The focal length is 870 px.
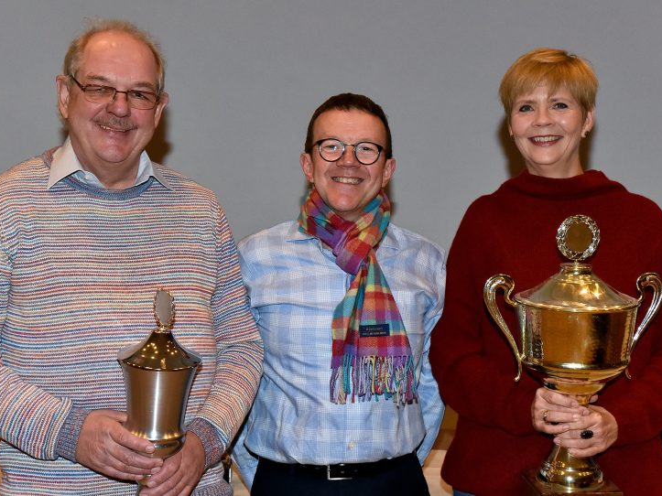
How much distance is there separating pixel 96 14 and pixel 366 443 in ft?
7.52

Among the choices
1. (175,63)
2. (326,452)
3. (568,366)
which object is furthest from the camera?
(175,63)

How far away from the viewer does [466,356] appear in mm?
2157

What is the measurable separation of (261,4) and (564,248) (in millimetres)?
2191

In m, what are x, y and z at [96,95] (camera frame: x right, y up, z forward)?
(-0.53, 0.35, 1.98)

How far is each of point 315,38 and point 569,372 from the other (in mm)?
2253

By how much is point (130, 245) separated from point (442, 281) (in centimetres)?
89

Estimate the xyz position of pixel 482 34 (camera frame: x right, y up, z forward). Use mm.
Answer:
(649, 913, 3732)

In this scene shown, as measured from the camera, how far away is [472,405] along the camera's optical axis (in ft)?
6.86

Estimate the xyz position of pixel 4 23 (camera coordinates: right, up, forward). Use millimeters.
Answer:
(-1327, 913, 3522)

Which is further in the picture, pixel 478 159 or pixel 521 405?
pixel 478 159

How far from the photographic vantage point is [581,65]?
2.14 meters

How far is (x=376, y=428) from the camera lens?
219 centimetres

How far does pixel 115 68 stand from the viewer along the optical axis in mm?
1983

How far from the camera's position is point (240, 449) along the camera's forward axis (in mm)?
2399

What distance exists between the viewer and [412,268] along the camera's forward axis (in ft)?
7.80

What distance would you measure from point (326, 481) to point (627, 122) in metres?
2.37

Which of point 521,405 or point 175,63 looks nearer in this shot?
point 521,405

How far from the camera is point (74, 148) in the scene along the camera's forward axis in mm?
2012

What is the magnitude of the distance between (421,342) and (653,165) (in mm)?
1944

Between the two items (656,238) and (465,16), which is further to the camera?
(465,16)

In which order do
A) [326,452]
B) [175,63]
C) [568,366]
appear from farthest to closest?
[175,63], [326,452], [568,366]

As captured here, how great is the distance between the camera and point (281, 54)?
3.68 meters
